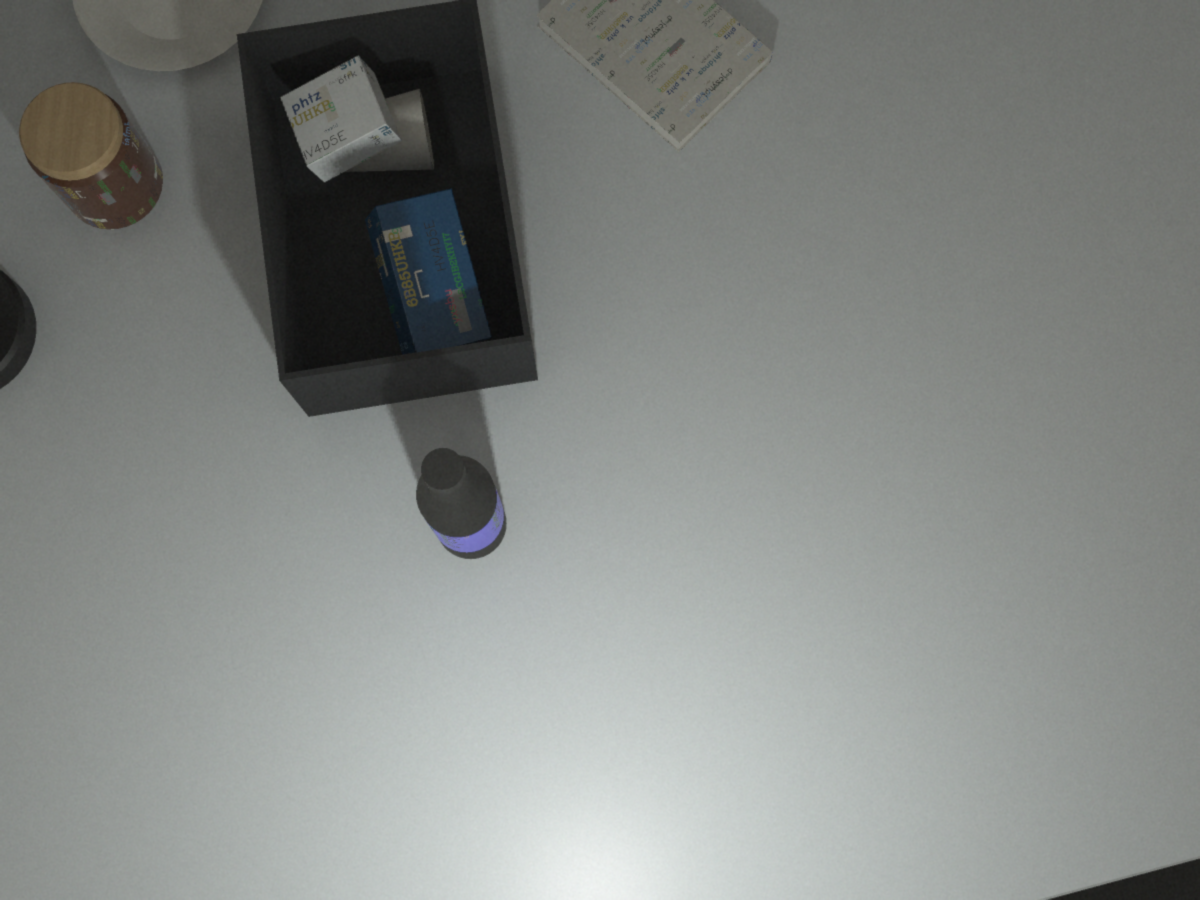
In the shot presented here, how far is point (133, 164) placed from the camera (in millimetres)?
1268

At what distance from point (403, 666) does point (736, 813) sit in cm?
29.9

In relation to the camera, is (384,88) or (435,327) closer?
(435,327)

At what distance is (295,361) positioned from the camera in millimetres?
1249

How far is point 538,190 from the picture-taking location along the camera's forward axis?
1347 mm

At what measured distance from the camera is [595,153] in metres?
1.355

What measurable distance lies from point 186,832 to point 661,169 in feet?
2.276

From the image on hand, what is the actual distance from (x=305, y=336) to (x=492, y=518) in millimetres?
272

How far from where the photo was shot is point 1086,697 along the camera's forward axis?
4.100 feet

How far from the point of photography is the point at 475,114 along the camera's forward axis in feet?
4.463

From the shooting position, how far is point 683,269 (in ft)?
4.367

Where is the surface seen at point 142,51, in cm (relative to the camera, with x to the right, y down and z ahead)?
(-41.2, -35.9, 136.5)

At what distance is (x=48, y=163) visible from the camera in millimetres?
1225

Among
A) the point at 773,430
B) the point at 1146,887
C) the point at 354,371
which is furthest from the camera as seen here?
the point at 1146,887

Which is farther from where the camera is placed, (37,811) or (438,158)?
(438,158)

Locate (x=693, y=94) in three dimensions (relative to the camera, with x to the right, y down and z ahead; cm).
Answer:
(8.3, -31.5, 134.4)

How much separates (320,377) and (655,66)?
0.421 meters
